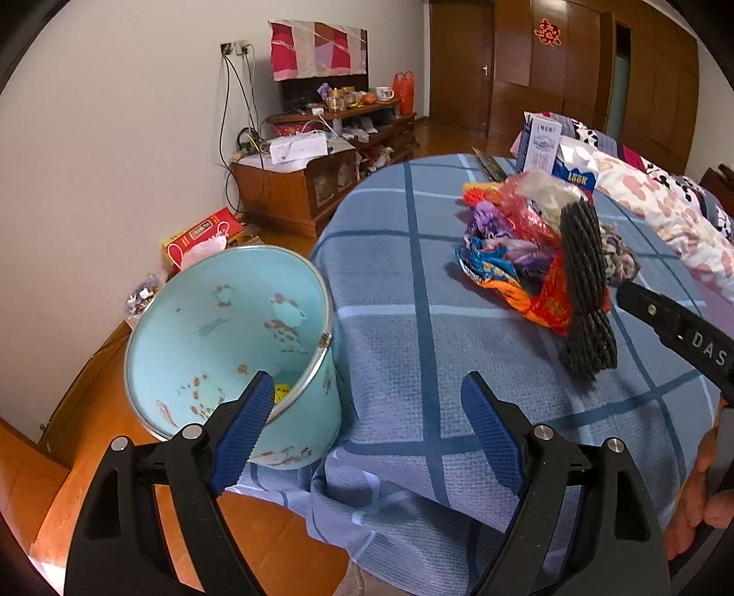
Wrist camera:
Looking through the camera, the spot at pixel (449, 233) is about 29.0 centimeters away.
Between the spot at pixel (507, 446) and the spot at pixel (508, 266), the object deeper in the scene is the spot at pixel (508, 266).
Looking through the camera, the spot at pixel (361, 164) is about 154.1 centimeters away.
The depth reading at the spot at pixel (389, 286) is 23.0 centimeters.
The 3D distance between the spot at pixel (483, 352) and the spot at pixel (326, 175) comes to 125.2 centimeters.
